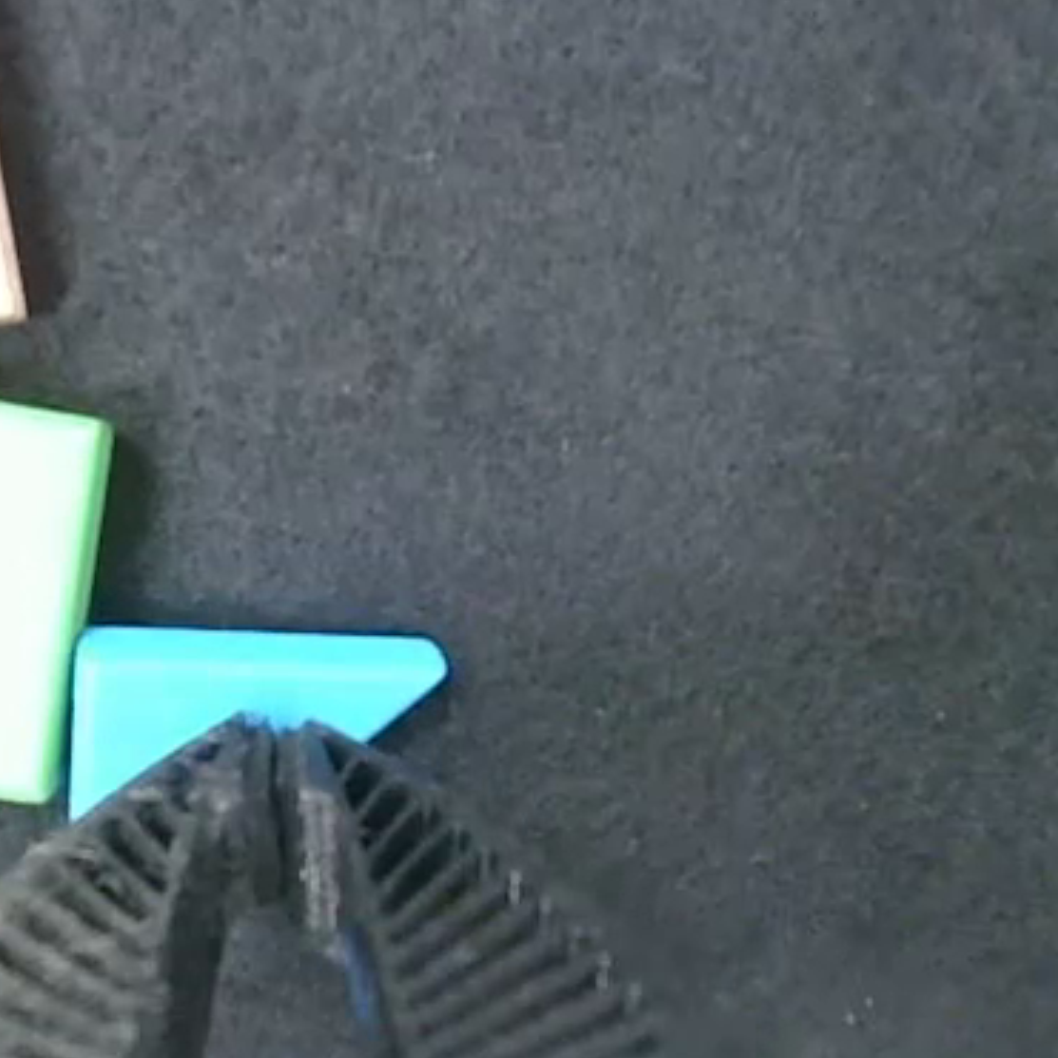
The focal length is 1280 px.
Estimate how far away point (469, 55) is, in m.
0.124
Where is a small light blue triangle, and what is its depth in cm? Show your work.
Location: (232, 702)
Endpoints: (69, 726), (414, 635)
Apparent size = √((414 - 69)² + (726 - 635)²) = 357 px
Real size ≈ 3.4 cm
Depth = focal length · real size / apparent size = 1280 · 3.4 / 357 = 12.2 cm
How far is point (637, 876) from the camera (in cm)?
13.5
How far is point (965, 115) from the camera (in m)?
0.127
